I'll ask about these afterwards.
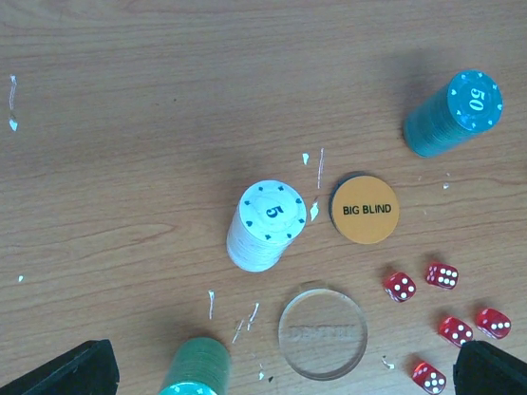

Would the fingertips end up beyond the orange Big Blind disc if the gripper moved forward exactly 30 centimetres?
yes
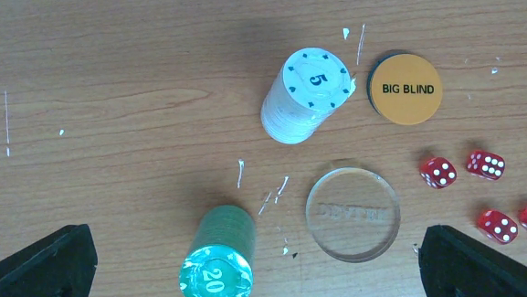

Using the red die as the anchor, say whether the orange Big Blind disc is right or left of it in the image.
left
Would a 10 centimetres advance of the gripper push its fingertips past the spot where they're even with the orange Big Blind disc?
no
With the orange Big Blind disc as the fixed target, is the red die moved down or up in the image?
up
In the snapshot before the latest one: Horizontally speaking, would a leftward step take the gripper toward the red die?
no
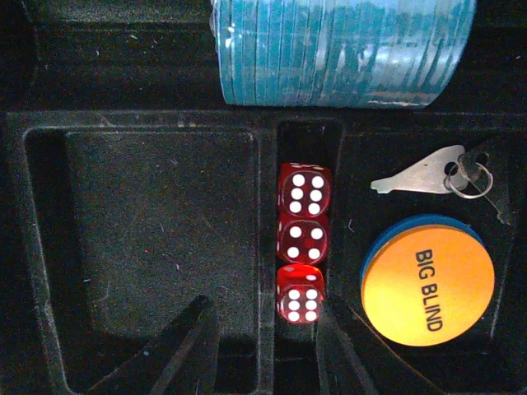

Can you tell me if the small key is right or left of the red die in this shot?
right
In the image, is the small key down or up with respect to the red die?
up
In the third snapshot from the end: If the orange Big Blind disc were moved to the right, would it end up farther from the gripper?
yes
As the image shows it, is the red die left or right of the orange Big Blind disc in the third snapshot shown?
left
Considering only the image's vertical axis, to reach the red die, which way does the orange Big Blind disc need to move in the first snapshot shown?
down
